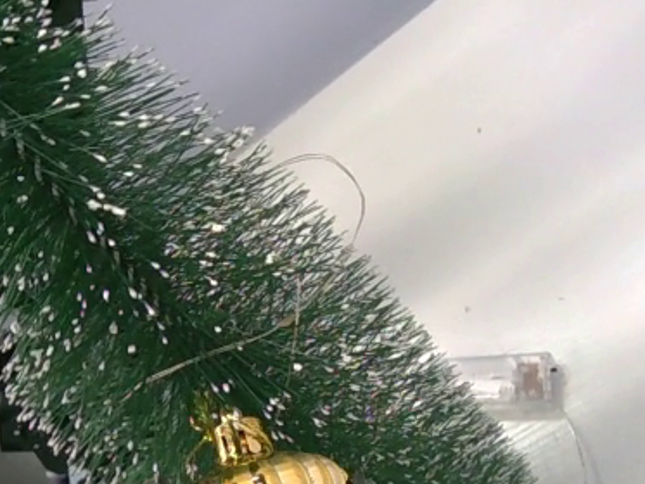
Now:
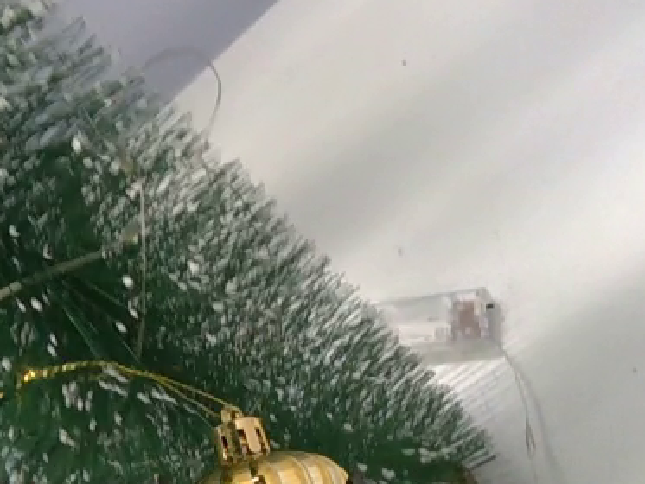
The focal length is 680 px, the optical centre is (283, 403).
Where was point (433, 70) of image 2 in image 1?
[507, 139]
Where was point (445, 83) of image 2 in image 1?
[518, 153]
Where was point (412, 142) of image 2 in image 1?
[483, 207]
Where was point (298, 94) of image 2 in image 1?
[374, 152]
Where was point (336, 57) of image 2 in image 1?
[412, 120]
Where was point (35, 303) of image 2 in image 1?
moved
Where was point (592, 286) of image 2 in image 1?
out of view
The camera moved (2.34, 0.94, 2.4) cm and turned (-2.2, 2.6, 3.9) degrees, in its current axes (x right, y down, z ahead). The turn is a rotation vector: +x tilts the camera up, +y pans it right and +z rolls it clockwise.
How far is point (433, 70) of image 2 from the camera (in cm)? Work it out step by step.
In image 1: (507, 139)
Lens distortion: small
Corrected for the turn = (507, 139) rotated by (2.2, -2.6, -3.9) degrees = (457, 99)
Shift in y = 99 - 70 = 29 px
Pixels from centre = 99 - 403 = -304 px
Depth = (focal length * move down - pixels from centre * move ahead) / shift = (680 * 0.94 - (-304) * 2.4) / 29 = (639.2 - (-729.6)) / 29 = 1368.8 / 29 = 47.2 cm
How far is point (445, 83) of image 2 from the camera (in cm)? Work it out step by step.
In image 1: (518, 153)
Lens distortion: small
Corrected for the turn = (518, 153) rotated by (2.2, -2.6, -3.9) degrees = (469, 112)
Shift in y = 112 - 83 = 29 px
Pixels from centre = 112 - 403 = -291 px
Depth = (focal length * move down - pixels from centre * move ahead) / shift = (680 * 0.94 - (-291) * 2.4) / 29 = (639.2 - (-698.4)) / 29 = 1337.6 / 29 = 46.1 cm
